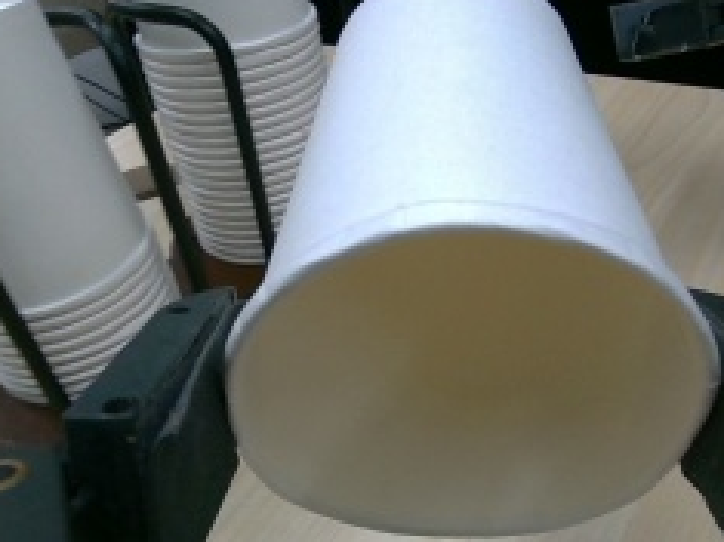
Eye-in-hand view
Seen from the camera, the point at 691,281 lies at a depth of 28.2 cm.
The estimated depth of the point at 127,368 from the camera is 7.5 cm.
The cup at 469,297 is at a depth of 6.8 cm.
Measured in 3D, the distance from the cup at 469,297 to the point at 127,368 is 3.8 cm.
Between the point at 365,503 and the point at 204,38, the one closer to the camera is the point at 365,503.
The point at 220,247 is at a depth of 31.0 cm.
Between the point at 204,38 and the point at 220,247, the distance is 10.5 cm.
